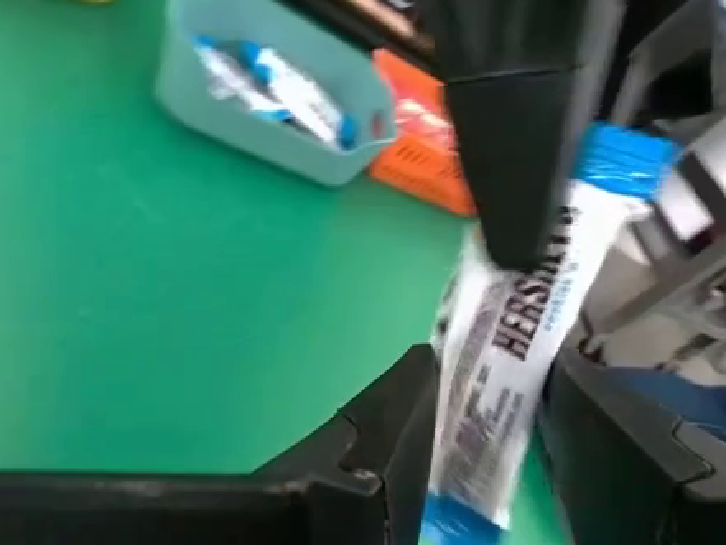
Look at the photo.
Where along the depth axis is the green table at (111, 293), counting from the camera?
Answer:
25.2 cm.
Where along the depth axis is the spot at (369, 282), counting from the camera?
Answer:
35.4 cm.
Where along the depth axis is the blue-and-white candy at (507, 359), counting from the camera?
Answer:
9.9 cm.
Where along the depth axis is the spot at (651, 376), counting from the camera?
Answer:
61.0 cm.
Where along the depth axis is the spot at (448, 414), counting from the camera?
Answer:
10.5 cm.
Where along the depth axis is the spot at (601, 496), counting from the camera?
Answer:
7.2 cm.
